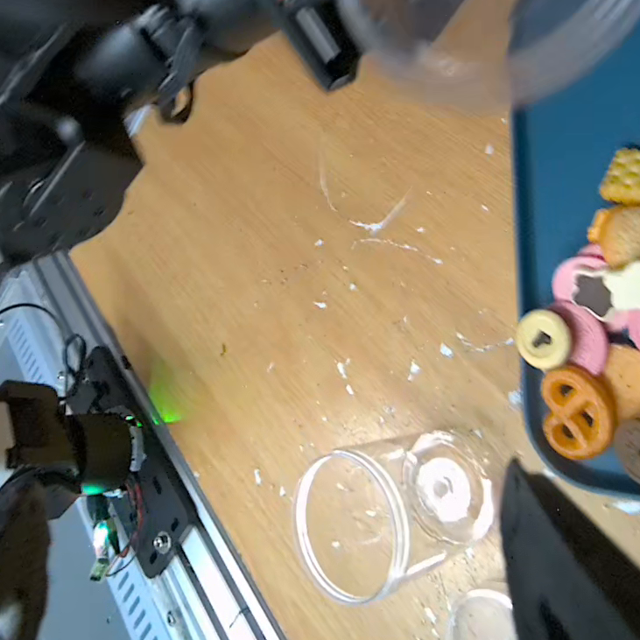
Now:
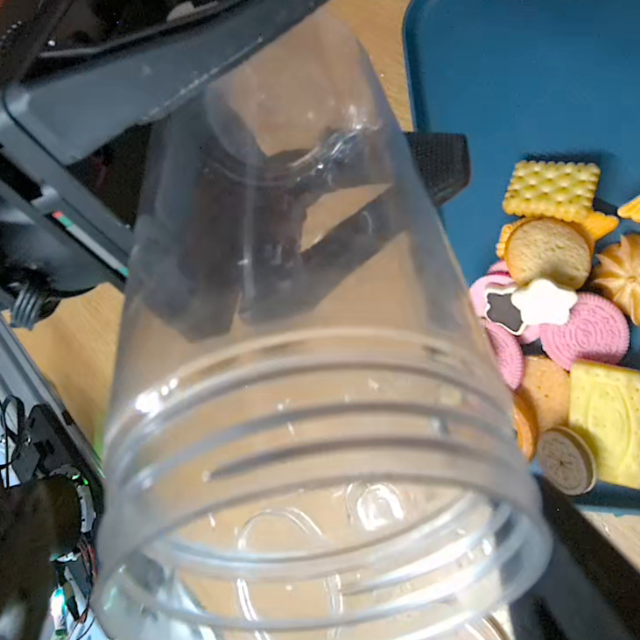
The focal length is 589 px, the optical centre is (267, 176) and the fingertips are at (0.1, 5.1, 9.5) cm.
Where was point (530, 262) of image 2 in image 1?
[626, 245]
